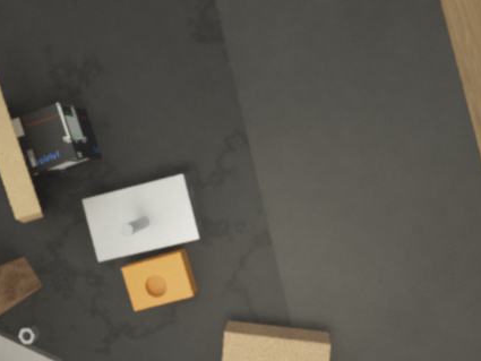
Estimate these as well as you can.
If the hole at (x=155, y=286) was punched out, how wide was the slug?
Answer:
2.3 centimeters
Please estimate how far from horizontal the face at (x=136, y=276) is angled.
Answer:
0°
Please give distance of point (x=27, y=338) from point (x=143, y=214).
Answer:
20.0 centimeters
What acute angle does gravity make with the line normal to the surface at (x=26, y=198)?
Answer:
37°
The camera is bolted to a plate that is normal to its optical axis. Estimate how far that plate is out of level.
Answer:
8°
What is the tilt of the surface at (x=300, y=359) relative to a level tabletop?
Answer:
0°
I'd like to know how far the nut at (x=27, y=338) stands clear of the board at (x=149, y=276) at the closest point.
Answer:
12.2 centimeters
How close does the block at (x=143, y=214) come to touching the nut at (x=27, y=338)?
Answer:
11.8 centimeters
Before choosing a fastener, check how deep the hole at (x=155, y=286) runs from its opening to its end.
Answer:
0.9 centimeters
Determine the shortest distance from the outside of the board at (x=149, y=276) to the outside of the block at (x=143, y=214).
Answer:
0.9 centimeters
